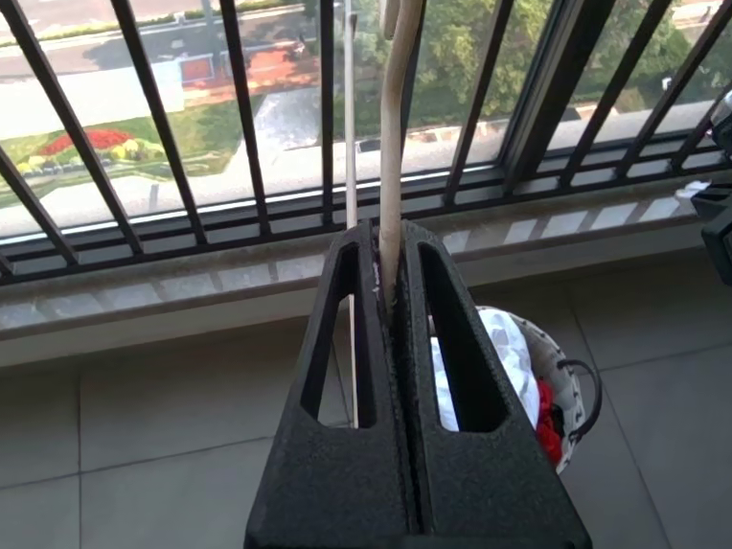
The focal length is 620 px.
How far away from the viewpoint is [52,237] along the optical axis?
95.3cm

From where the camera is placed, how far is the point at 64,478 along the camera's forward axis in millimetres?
1151

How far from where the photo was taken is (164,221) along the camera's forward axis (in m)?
1.044

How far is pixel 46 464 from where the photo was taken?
3.796ft

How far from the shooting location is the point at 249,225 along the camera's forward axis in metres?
1.081

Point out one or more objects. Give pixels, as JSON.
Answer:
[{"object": "thin beige wire hanger", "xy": [393, 109]}]

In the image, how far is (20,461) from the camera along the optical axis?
1.155m

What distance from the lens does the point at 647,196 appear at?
1305 millimetres

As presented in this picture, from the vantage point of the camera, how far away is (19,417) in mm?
1183
